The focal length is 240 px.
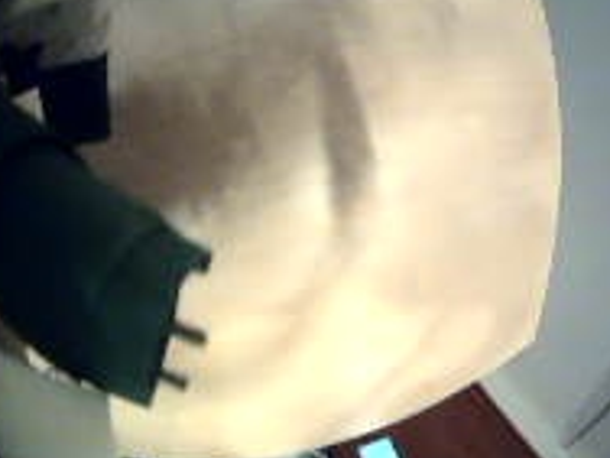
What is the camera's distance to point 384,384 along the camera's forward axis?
5.98 inches

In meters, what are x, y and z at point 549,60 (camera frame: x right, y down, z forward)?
(0.145, -0.108, 0.079)

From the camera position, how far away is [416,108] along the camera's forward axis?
0.296 ft

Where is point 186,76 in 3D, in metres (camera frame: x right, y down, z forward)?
(-0.048, -0.056, 0.081)

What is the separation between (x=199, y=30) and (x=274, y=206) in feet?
0.254

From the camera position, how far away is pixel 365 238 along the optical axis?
110mm

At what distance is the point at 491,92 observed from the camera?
88 mm

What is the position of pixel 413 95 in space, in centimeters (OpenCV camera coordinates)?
(4.4, -5.8, 8.8)

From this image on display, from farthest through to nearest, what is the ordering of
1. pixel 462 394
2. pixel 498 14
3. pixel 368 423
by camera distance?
pixel 462 394, pixel 368 423, pixel 498 14

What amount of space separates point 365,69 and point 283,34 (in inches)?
1.38

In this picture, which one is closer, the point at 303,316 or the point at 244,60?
the point at 244,60

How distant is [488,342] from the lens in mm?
153

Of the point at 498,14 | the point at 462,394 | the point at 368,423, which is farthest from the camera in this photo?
the point at 462,394

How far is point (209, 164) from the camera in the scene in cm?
9.3

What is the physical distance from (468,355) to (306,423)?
140 mm

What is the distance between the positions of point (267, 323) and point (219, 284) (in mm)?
32

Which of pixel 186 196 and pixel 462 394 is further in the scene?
pixel 462 394

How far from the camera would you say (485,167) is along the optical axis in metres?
0.101

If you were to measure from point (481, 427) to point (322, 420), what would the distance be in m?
1.309

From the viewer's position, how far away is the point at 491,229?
0.114m

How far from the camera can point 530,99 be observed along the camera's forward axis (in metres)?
0.088

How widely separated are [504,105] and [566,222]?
0.649 metres

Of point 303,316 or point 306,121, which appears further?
point 303,316
